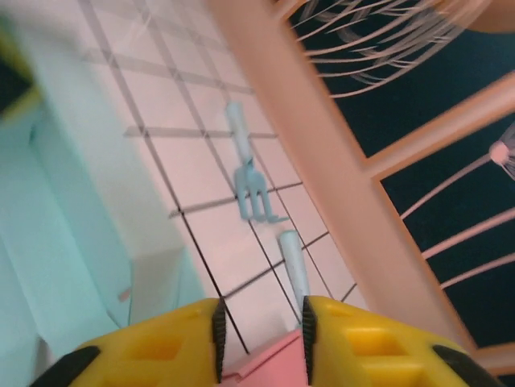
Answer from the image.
Give the fingertip-relative position of the small pink box at column 276, row 364, gripper frame. Answer in a sentence.
=> The move is 0.014 m right, 0.180 m down and 0.113 m forward.
